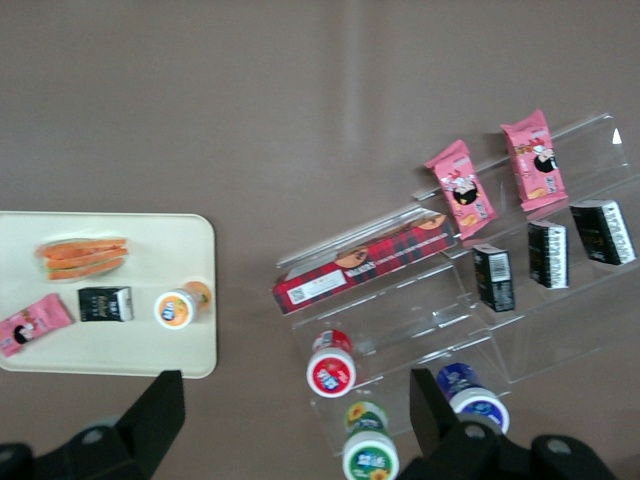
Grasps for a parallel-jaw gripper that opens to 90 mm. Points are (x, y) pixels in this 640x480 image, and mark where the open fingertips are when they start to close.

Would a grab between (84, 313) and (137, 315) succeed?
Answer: Yes

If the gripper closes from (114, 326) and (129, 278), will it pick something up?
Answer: Yes

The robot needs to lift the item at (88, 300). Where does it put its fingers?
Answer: [[115, 325], [120, 277]]

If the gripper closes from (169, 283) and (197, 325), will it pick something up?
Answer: Yes

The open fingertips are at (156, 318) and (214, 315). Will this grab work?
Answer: Yes

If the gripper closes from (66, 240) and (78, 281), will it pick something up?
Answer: Yes

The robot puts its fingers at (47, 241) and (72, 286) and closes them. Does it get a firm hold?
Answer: Yes

